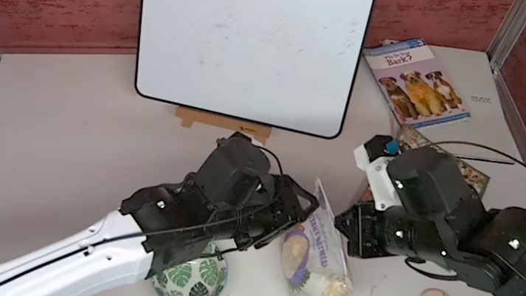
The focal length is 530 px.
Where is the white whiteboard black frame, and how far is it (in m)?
(274, 52), 0.975 m
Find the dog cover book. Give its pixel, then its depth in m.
(420, 94), 1.131 m
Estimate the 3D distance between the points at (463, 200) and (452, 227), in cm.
3.1
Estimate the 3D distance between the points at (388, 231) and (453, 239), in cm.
9.7
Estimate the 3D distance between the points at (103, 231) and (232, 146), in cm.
16.4
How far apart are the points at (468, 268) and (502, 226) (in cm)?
5.1
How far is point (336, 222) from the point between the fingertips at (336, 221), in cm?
0.7
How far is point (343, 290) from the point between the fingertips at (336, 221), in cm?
11.6
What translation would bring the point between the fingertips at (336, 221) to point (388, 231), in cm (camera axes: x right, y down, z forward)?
3.4, -1.5, -11.9
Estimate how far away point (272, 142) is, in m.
1.073
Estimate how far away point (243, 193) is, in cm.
58.3
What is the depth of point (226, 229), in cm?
61.6
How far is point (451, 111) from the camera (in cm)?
110.2
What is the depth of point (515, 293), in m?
0.486
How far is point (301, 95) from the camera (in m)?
0.979
